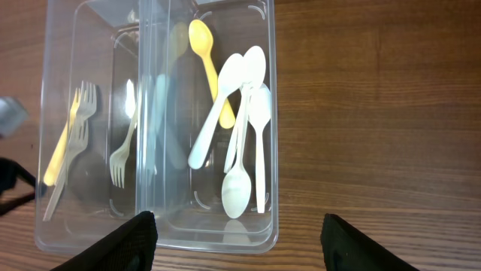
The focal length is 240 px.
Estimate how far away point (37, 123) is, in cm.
40.2
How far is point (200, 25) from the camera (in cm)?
33.5
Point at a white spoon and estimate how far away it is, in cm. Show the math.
Position in the image: (231, 76)
Opposite edges: (192, 168), (241, 55)
Apparent size = √((241 - 192)² + (168 - 55)²) = 123 px
Physical size ≈ 16.1 cm
Depth = focal length × physical size / apparent size = 240 × 16.1 / 123 = 31.4 cm
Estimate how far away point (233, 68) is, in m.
0.31
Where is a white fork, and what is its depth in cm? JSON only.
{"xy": [79, 134], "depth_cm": 37.8}
